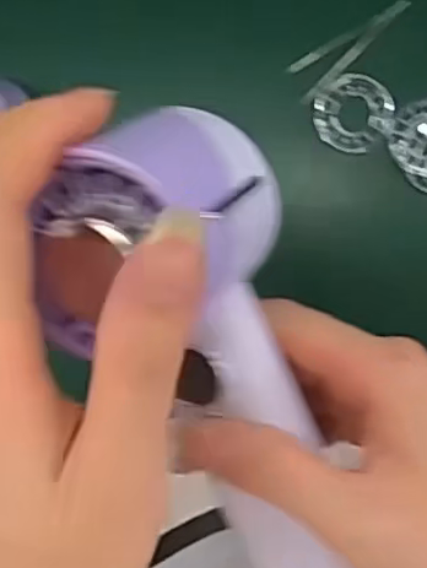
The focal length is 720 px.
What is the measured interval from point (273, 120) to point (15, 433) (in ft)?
2.434

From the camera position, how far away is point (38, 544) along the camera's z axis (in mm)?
164

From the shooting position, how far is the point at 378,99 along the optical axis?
56.8 cm

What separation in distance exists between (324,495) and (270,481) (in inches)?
0.64

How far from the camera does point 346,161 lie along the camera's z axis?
1.874 feet

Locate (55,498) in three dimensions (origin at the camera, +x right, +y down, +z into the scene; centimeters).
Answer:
(-3.4, 4.7, 16.2)

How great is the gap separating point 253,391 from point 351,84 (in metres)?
0.403

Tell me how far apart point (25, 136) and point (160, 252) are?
1.82 inches

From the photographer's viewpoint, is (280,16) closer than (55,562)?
No

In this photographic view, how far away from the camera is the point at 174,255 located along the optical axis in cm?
15.5

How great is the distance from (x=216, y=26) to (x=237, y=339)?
2.225 ft

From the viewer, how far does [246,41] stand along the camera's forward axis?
825 mm

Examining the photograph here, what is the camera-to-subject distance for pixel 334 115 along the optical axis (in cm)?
56.4

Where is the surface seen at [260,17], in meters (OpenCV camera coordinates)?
(0.054, -0.298, 0.812)

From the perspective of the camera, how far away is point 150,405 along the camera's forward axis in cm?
15.9

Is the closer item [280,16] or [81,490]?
[81,490]

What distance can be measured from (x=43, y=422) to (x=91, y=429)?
1.1 cm

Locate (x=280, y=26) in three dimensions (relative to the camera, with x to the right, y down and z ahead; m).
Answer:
(0.076, -0.289, 0.813)

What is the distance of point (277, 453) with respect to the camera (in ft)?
0.687

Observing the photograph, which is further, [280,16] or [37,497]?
[280,16]

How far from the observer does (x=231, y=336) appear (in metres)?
0.215
